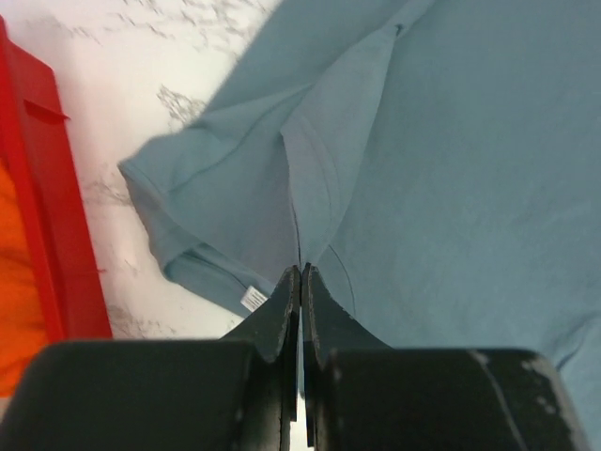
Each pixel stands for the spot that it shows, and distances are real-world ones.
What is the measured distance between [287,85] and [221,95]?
0.06 m

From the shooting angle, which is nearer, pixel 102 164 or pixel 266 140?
pixel 266 140

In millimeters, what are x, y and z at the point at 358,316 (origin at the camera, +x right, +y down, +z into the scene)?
(43, 74, 305)

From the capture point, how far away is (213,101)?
0.33 metres

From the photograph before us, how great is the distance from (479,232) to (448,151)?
7.0 centimetres

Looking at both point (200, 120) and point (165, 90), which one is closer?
point (200, 120)

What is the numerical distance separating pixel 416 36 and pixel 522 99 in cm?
10.0

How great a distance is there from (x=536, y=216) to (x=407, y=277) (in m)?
0.11

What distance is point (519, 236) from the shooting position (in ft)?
0.95

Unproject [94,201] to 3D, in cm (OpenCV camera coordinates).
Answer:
(-19.7, -2.4, 34.1)

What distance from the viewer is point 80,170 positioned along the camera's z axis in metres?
0.34

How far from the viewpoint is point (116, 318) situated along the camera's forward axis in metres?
0.33

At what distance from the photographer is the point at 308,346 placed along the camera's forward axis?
7.3 cm

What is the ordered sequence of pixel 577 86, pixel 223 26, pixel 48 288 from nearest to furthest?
1. pixel 48 288
2. pixel 577 86
3. pixel 223 26

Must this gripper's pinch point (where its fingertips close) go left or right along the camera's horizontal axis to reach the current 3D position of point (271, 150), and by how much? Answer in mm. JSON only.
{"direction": "left", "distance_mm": 27}

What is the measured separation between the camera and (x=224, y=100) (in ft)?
1.06

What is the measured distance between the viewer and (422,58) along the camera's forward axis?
0.995 feet

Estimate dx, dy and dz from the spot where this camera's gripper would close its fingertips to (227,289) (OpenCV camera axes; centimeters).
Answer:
(-6.5, 3.5, 16.4)

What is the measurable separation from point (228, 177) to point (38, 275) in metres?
0.16

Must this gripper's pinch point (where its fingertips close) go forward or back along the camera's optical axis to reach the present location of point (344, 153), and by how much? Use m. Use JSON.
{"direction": "forward", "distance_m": 0.108}

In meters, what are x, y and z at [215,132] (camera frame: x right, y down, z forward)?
(-0.077, -0.081, 0.311)

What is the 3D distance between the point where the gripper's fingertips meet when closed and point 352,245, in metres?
0.16

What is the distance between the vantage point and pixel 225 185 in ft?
1.02

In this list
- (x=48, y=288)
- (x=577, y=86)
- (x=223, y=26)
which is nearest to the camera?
(x=48, y=288)

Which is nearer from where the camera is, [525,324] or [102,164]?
[525,324]

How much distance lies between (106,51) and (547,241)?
0.42 metres

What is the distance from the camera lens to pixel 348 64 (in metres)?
0.28
